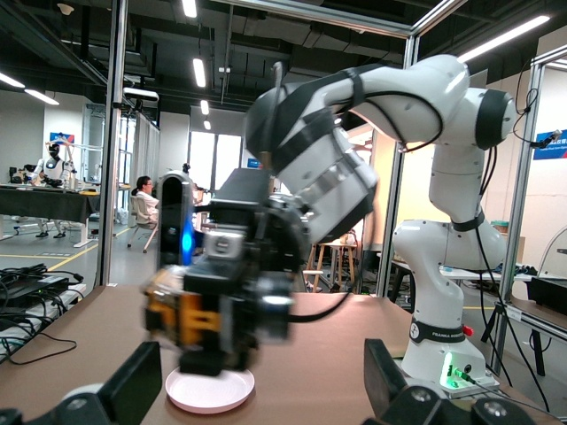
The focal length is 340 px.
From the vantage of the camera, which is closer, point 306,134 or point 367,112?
point 306,134

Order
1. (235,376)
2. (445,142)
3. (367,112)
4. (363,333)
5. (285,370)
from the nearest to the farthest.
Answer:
(367,112), (445,142), (235,376), (285,370), (363,333)

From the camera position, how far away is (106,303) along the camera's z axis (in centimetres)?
115.1

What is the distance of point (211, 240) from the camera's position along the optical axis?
9.01 inches

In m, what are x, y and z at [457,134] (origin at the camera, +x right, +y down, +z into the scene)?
(0.296, -0.142, 0.590)

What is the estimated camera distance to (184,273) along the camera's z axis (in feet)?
0.674

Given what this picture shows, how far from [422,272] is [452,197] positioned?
0.225m

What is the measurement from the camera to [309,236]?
0.351 m

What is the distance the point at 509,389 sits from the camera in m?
0.856

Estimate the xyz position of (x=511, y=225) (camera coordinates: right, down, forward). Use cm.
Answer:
(109.6, 4.4, 165.6)

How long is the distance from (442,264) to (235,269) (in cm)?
73.3

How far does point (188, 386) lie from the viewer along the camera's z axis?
71.3cm

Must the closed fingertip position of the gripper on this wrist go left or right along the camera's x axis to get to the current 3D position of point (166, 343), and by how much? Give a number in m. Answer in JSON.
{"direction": "left", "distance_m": 0.067}

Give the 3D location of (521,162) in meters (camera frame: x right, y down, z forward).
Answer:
(1.101, -0.253, 1.594)

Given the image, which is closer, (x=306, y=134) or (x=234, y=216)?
(x=234, y=216)

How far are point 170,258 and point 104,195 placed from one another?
3.764 ft

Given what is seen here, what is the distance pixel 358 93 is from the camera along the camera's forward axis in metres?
0.460

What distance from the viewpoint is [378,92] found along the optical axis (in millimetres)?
478

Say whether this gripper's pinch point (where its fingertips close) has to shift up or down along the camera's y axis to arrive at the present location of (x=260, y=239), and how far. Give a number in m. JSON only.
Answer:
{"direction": "up", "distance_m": 0.046}

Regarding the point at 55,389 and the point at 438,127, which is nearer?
the point at 438,127

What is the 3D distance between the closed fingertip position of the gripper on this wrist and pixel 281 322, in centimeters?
4.7

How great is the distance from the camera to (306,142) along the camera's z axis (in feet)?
1.232

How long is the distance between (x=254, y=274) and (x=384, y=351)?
11.3cm

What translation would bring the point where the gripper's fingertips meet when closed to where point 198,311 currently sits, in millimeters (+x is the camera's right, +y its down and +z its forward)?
(-42, -6, 39)

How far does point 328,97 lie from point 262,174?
7.07 inches

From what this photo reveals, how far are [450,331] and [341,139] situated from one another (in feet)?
2.171

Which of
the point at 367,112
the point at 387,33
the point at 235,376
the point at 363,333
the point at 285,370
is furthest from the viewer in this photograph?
the point at 387,33
